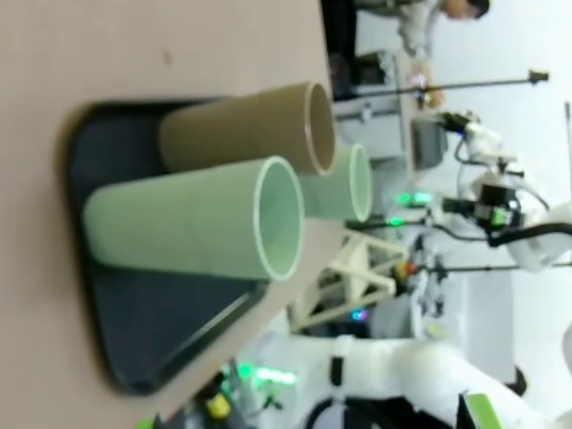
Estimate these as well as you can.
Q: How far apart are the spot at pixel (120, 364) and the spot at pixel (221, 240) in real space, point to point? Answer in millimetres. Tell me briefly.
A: Straight-line distance, the spot at pixel (120, 364) to the spot at pixel (221, 240): 157 mm.
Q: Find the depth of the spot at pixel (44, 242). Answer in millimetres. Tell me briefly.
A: In this image, the depth of the spot at pixel (44, 242) is roughly 342 mm.
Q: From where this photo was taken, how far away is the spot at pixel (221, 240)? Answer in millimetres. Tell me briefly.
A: The distance from the camera to the spot at pixel (221, 240) is 310 mm.
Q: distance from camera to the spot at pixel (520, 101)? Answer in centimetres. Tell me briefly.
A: The spot at pixel (520, 101) is at a depth of 328.7 cm.
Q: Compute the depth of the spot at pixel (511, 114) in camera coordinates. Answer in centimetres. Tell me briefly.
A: The distance between the lens and the spot at pixel (511, 114) is 332.2 cm.
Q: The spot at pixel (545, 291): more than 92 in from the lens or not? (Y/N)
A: Y
